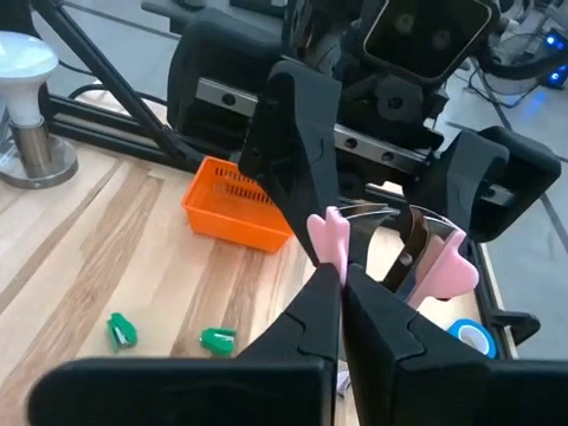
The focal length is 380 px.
Using depth, how far is pixel (408,309) from pixel (419,337)? [cm] Use a full sentence.
Answer:
The segment joining pixel (408,309) and pixel (419,337) has a length of 1.2 cm.
How far back from the lens is pixel (548,266)? [cm] Use a full sentence.
Answer:
By my estimate, pixel (548,266) is 203.5 cm from the camera.
Tell me the distance between the camera and pixel (408,309). [cm] Use a full sentence.
Answer:
Pixel (408,309) is at a depth of 7.5 cm.
Camera distance of pixel (36,327)? [cm] Use a full sentence.
Answer:
Measured from the camera, pixel (36,327) is 41.0 cm away.
